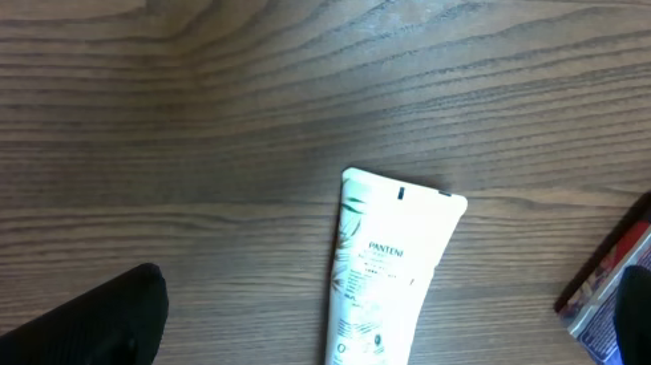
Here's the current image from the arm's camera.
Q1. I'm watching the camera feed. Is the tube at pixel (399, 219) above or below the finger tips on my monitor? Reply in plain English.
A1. In the photo, the tube at pixel (399, 219) is above the finger tips.

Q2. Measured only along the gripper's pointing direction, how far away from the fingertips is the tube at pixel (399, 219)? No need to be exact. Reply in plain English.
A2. Moving straight along its axis, the tool tip reaches the level of the tube at pixel (399, 219) after 0.14 meters.

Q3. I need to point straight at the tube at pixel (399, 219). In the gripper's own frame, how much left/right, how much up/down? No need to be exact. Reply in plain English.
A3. To center the tube at pixel (399, 219) on the tool axis, the gripper moves 0.01 meters to the right and 0.09 meters down.

